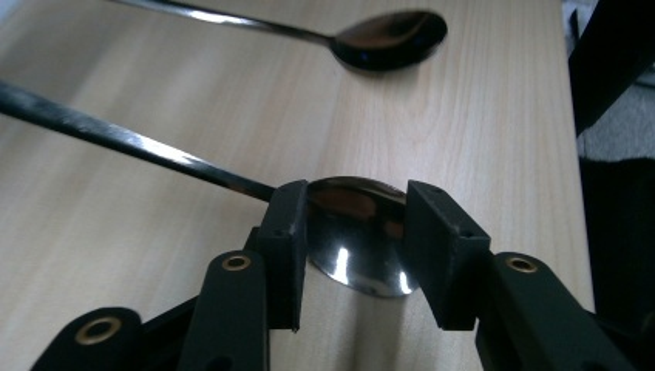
Pixel [152, 207] appears at a camera distance of 122 millimeters.
Pixel [110, 14] is more remote from the camera than pixel [167, 175] by 33 millimeters.
The photo places the table at [153, 232] at a depth of 119 millimeters.
In camera coordinates, pixel [373, 159] has a depth of 135 millimeters.
